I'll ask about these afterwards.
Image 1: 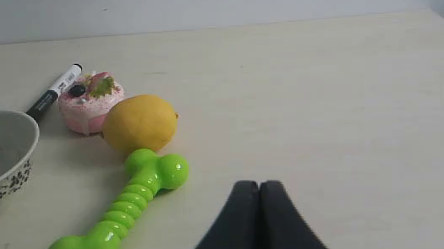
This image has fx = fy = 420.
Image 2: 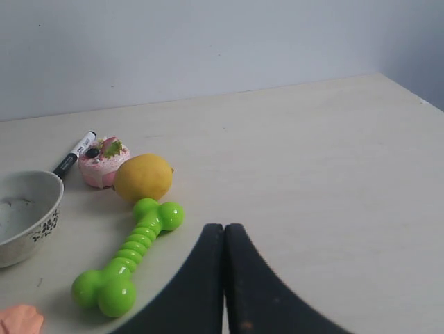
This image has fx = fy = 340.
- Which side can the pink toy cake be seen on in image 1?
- left
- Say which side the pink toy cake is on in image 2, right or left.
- left
